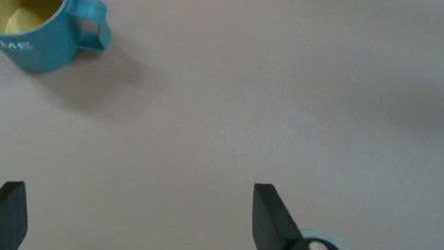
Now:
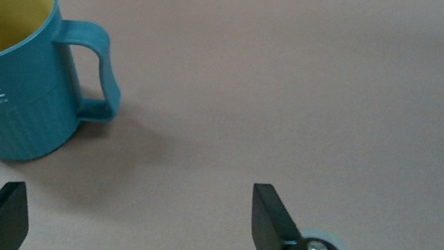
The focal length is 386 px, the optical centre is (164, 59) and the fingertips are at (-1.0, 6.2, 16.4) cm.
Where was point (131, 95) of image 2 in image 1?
[119, 24]
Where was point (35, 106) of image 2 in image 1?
[50, 48]
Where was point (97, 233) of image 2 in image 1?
[91, 129]
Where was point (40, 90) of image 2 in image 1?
[55, 40]
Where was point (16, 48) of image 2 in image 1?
[43, 26]
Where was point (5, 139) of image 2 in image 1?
[28, 62]
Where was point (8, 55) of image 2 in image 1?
[38, 30]
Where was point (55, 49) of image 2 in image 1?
[67, 17]
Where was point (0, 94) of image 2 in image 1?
[29, 46]
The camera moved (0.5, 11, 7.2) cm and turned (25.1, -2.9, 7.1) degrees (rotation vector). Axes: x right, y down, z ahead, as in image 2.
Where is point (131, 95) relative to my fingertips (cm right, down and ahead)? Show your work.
Match in image 1: (119, 24)
Lens distortion: small
Without the rotation = (119, 24) rotated by (-25.1, 2.9, -7.1) degrees = (144, 203)
Shift in y = 203 - 95 = 108 px
Pixels from centre = 203 - 59 = 144 px
Depth = (focal length × move down - pixels from centre × move ahead) / shift = (386 × 11 - 144 × 7.2) / 108 = (4246 - 1036.8) / 108 = 3209.2 / 108 = 29.7 cm
Right of the camera = (x - centre x) × depth / focal length = (131 - 164) × 29.7 / 386 = -2.5 cm
Down from the camera = (y - centre y) × depth / focal length = (95 - 59) × 29.7 / 386 = 2.8 cm
From the fingertips = (right, down, depth) - fingertips = (-2.5, 2.8, 29.7) - (-1.0, 6.2, 16.4) = (-1.5, -3.4, 13.3) cm
Between the fingers? no
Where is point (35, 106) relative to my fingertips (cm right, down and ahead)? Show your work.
Match in image 1: (50, 48)
Lens distortion: small
Without the rotation = (50, 48) rotated by (-25.1, 2.9, -7.1) degrees = (72, 240)
Shift in y = 240 - 106 = 134 px
Pixels from centre = 240 - 59 = 181 px
Depth = (focal length × move down - pixels from centre × move ahead) / shift = (386 × 11 - 181 × 7.2) / 134 = (4246 - 1303.2) / 134 = 2942.8 / 134 = 22.0 cm
Right of the camera = (x - centre x) × depth / focal length = (35 - 164) × 22.0 / 386 = -7.4 cm
Down from the camera = (y - centre y) × depth / focal length = (106 - 59) × 22.0 / 386 = 2.7 cm
From the fingertips = (right, down, depth) - fingertips = (-7.4, 2.7, 22.0) - (-1.0, 6.2, 16.4) = (-6.4, -3.5, 5.6) cm
Between the fingers? no
